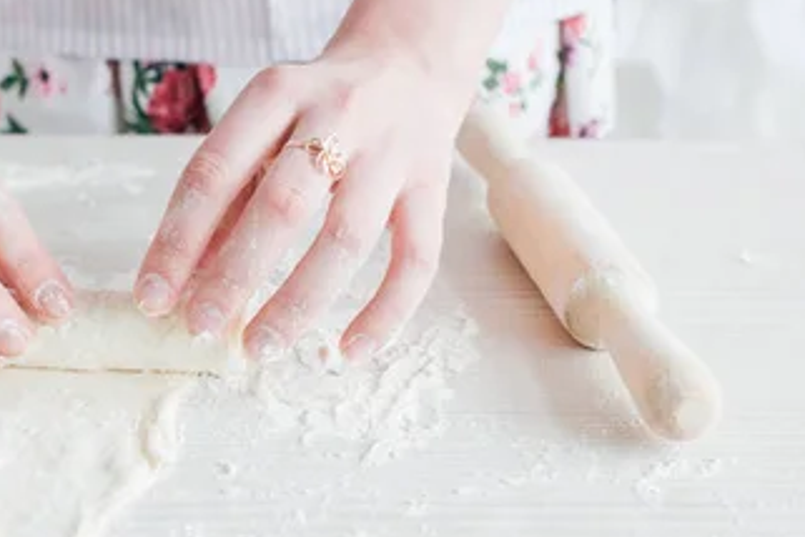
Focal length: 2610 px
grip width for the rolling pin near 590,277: 4 cm
